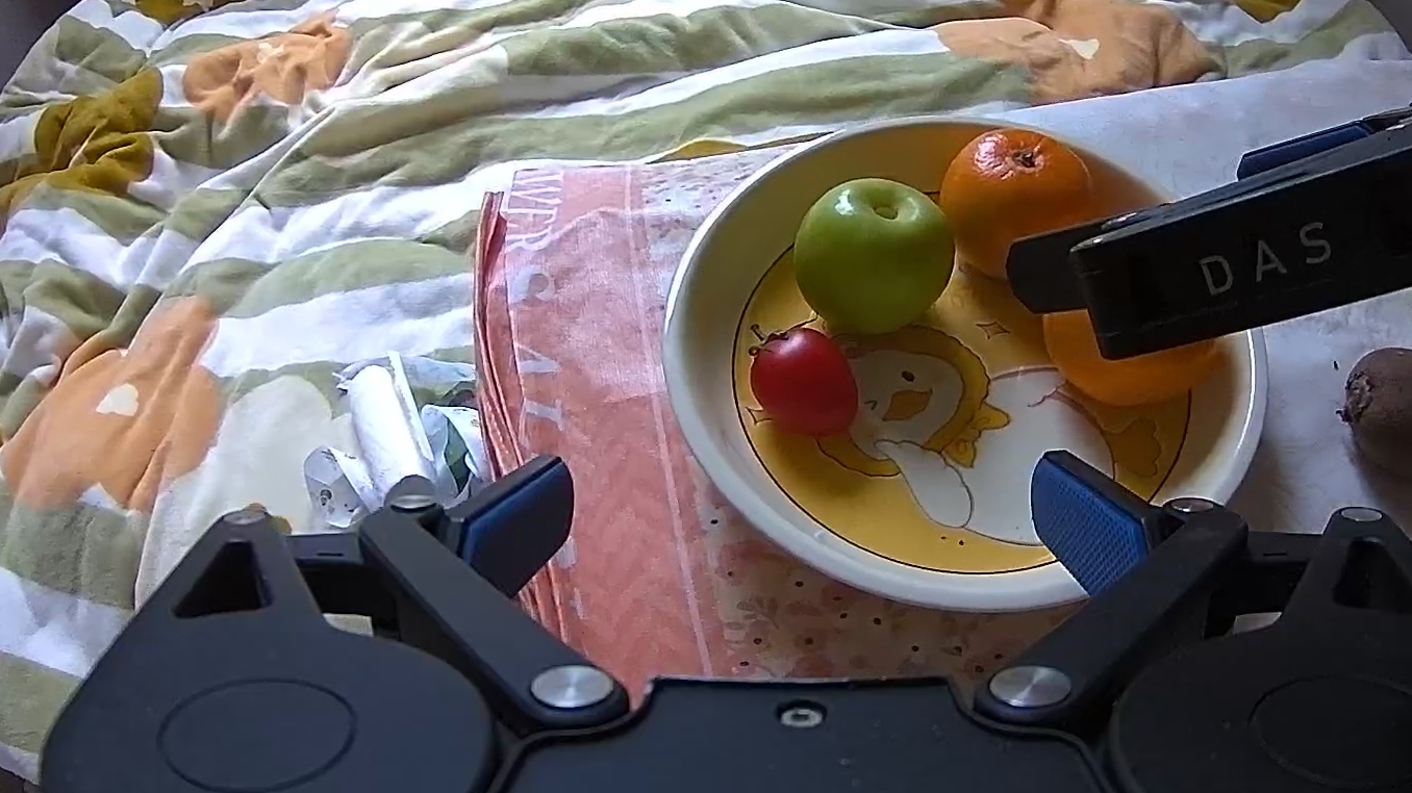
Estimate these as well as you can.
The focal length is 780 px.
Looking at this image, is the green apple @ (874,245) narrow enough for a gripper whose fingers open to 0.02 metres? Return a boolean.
False

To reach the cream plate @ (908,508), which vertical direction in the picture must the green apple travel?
Down

